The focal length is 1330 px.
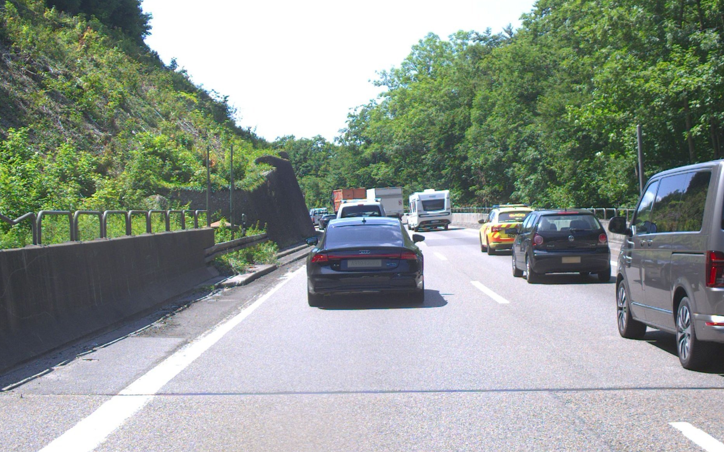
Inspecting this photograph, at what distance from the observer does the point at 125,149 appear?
4794 cm

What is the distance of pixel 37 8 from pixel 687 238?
52595mm

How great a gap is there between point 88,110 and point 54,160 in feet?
32.8

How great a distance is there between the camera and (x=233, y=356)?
1417 centimetres

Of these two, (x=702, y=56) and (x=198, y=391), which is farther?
(x=702, y=56)

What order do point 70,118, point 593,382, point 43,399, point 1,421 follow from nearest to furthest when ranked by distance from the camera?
point 1,421 → point 43,399 → point 593,382 → point 70,118

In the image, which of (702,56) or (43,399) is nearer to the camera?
(43,399)

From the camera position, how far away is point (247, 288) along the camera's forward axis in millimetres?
27217

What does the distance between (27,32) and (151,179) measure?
10.8 metres

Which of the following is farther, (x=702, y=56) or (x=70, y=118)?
(x=70, y=118)

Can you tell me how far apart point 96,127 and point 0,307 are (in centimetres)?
3633

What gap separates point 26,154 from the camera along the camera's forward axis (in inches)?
1455

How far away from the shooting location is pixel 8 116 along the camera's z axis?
39.1 meters

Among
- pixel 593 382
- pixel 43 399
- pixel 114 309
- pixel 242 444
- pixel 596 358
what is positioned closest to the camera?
pixel 242 444

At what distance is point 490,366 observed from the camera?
13.1 m

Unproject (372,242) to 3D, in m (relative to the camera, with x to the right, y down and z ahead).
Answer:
(0.17, 0.25, 20.33)

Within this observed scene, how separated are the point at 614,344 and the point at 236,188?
107 feet

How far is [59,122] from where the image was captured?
46711 millimetres

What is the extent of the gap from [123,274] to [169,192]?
26.7 m

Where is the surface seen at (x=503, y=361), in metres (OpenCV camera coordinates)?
(1.44, 1.36, 13.46)

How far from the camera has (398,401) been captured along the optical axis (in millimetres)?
10724

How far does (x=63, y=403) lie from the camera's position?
1066 centimetres

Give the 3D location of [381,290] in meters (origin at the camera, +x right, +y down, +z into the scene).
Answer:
(0.30, 0.97, 20.01)
